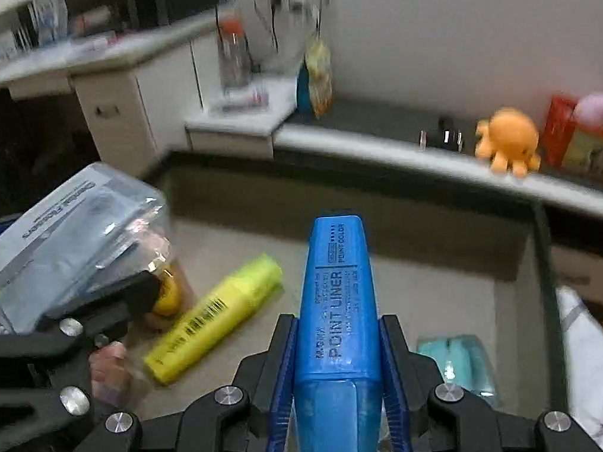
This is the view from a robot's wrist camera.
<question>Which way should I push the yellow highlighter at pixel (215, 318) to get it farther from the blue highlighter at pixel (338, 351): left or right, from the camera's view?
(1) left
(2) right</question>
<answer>1</answer>
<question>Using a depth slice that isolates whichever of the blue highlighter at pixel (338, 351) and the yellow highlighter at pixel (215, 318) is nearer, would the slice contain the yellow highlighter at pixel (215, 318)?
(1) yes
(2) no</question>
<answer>2</answer>
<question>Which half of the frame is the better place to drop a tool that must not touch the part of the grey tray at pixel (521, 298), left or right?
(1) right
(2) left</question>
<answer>2</answer>
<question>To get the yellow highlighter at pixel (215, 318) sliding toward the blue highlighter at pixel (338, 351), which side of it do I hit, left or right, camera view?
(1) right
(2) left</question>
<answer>2</answer>
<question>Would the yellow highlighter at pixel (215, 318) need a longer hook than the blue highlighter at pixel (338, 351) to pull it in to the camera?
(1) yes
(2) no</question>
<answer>1</answer>
